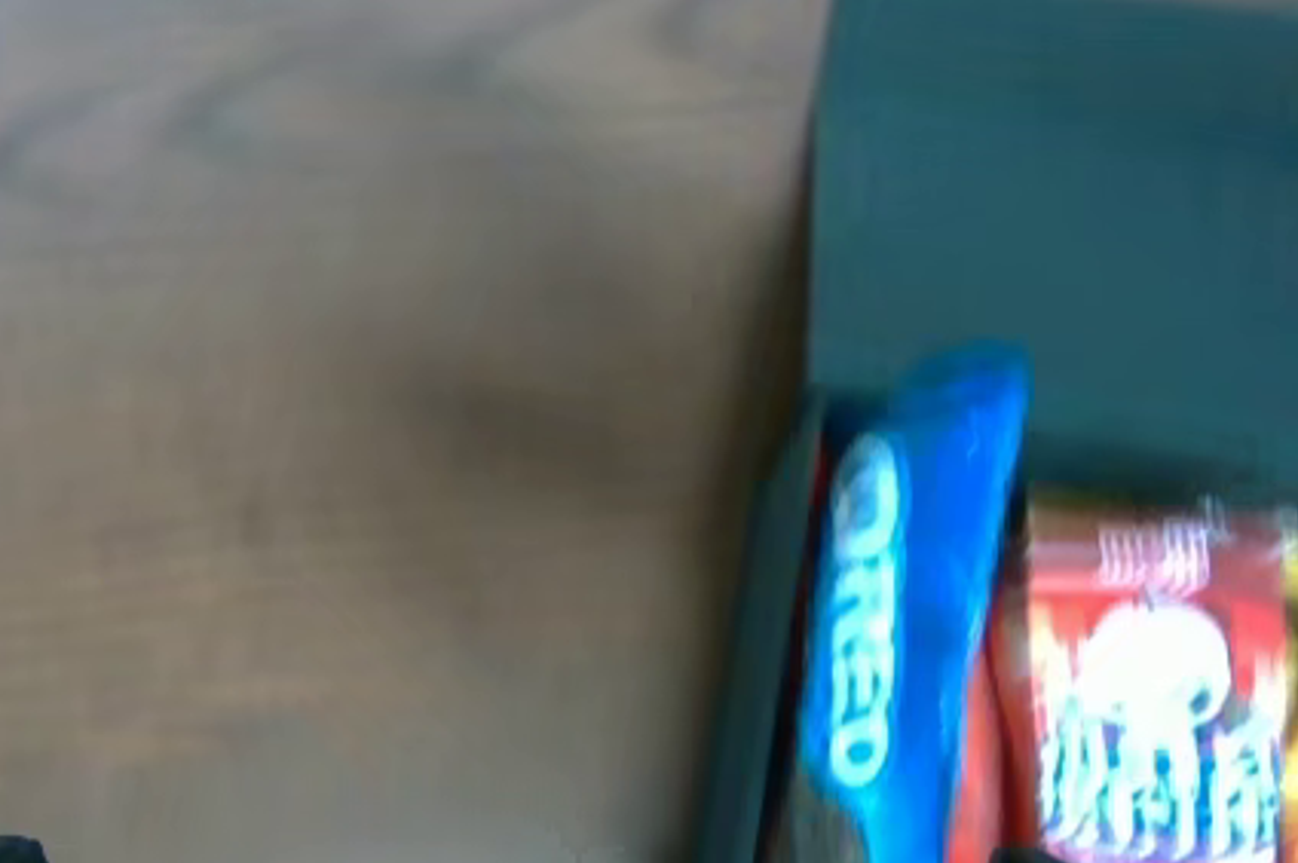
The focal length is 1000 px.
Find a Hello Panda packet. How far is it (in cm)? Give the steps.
Position in the image: (1140, 622)
Edge pixels: (1007, 740), (1280, 742)
Size in the image = √((1280 − 1007)² + (742 − 740)²) = 273 px
True size ≈ 6.5 cm
Distance = focal length × true size / size in the image = 1000 × 6.5 / 273 = 23.8 cm
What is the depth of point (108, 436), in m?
0.37
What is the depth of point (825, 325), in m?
0.29
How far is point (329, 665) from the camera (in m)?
0.34
